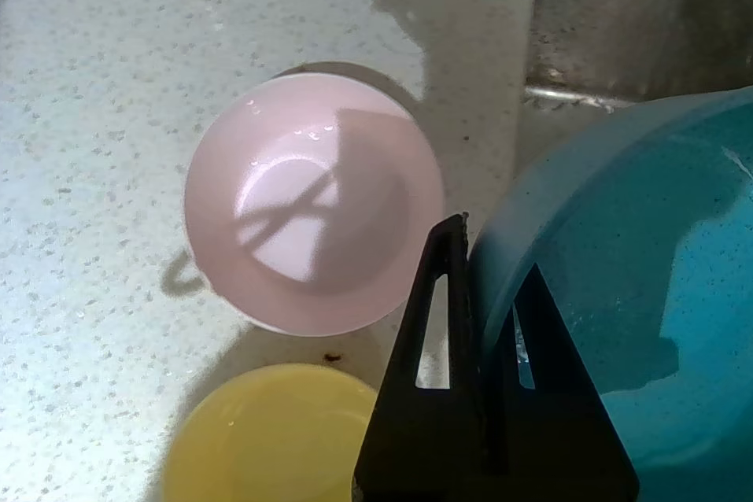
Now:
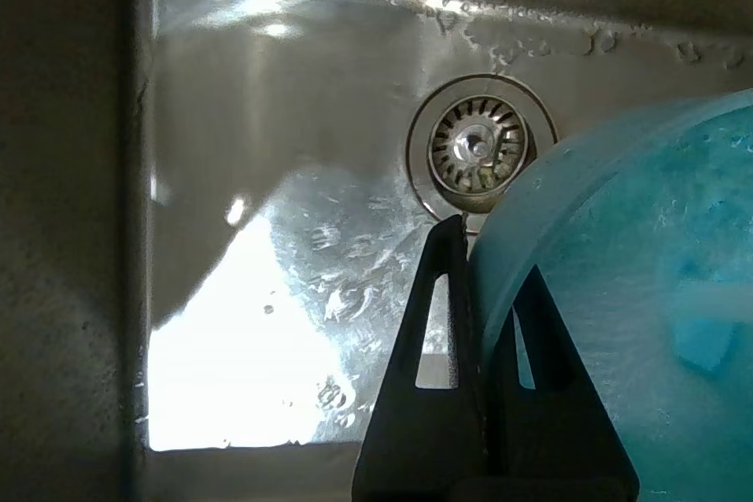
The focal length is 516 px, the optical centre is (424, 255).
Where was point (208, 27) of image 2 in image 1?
[541, 120]
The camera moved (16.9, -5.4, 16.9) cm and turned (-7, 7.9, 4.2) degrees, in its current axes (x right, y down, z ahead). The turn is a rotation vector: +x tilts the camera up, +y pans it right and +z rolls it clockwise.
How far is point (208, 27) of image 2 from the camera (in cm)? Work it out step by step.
Same point in image 1: (541, 120)
Lens distortion: small
Corrected for the turn = (541, 120) rotated by (7, -7.9, -4.2) degrees = (459, 48)
Disparity in x = 459 - 208 = 251 px
Pixels from centre = 459 - 424 = 35 px
Depth = (focal length * move right - pixels from centre * move ahead) / disparity = (516 * 16.9 - 35 * 16.9) / 251 = (8720.4 - 591.5) / 251 = 8128.9 / 251 = 32.4 cm
